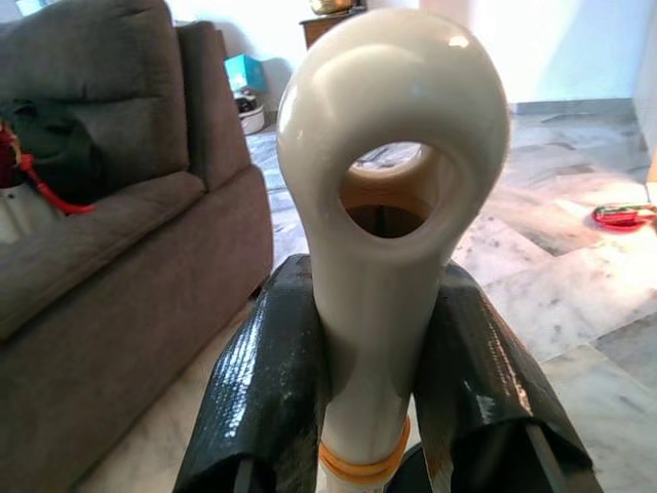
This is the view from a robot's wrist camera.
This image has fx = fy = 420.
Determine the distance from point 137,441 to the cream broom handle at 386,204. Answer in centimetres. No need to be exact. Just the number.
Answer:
111
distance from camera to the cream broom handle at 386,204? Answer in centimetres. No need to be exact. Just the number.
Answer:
7
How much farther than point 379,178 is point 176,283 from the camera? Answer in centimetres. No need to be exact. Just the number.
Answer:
86
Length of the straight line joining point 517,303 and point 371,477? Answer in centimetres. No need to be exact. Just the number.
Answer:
116
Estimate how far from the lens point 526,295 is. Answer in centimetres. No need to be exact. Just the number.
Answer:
117
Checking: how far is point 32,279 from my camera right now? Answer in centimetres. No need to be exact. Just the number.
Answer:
79
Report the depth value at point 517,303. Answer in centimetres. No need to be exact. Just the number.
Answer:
114
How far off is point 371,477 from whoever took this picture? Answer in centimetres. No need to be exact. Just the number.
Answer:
10
